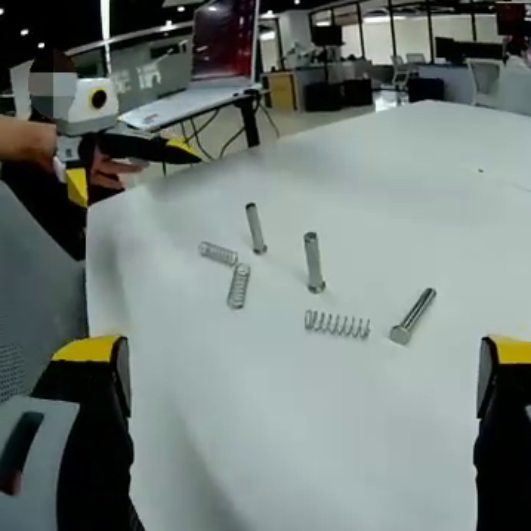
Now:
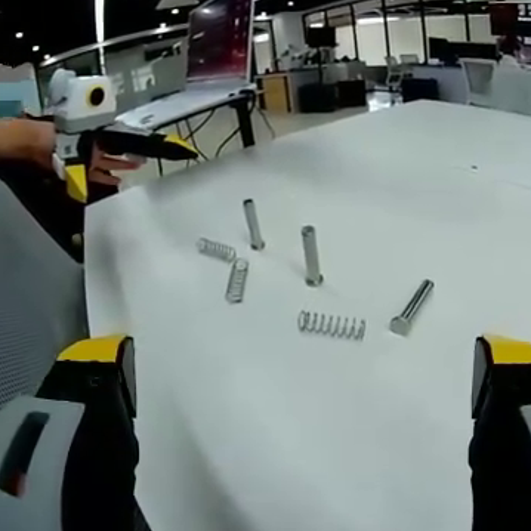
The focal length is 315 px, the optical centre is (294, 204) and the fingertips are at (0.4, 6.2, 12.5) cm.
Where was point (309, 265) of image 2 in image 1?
[312, 271]
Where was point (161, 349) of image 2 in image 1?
[161, 352]
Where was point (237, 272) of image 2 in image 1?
[239, 277]
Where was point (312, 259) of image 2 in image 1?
[315, 266]
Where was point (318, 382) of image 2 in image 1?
[321, 387]
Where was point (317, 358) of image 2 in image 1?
[320, 363]
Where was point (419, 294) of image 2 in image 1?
[421, 303]
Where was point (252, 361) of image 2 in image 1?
[254, 366]
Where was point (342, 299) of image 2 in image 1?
[345, 305]
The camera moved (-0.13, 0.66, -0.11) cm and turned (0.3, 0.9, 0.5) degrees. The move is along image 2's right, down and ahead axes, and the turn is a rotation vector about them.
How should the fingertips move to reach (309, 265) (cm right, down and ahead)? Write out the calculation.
In image 1: (312, 271)
Lens distortion: small
Without the rotation = (312, 271) rotated by (-0.3, -0.9, -0.5) degrees = (308, 273)
Shift in y = 273 - 265 = 8 px, too small to triangulate
Estimated depth ~ 27.5 cm
Right of the camera = (x - centre x) * depth / focal length = (309 - 294) * 27.5 / 315 = 1.3 cm
Down from the camera = (y - centre y) * depth / focal length = (265 - 204) * 27.5 / 315 = 5.3 cm
From the fingertips = (right, down, depth) - fingertips = (1.3, 5.3, 27.5) - (0.4, 6.2, 12.5) = (0.9, -0.9, 15.0) cm
If I closed now, would that point be between the fingertips? no
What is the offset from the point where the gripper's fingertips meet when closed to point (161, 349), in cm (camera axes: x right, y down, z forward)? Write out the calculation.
In image 1: (161, 352)
Lens distortion: too large to triangulate
Estimated depth ~ 22.5 cm
Right of the camera ~ -11.0 cm
Down from the camera ~ 12.1 cm
From the fingertips = (right, down, depth) - fingertips = (-11.0, 12.1, 22.5) - (0.4, 6.2, 12.5) = (-11.4, 5.9, 10.0) cm
If I closed now, would that point be between the fingertips? no
